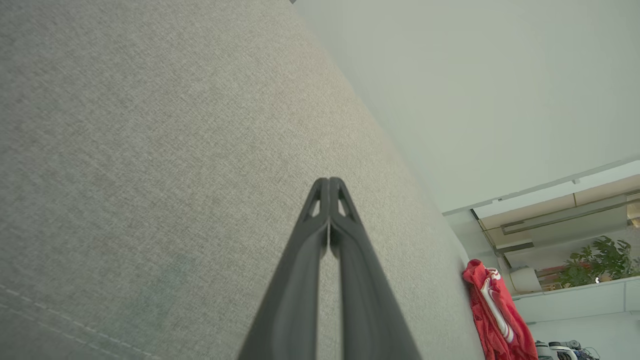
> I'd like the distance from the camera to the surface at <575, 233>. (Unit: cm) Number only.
272.0
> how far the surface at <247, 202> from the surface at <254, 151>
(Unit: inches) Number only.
1.7
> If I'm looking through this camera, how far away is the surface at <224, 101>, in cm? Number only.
19.1
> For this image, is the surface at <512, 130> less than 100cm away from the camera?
yes
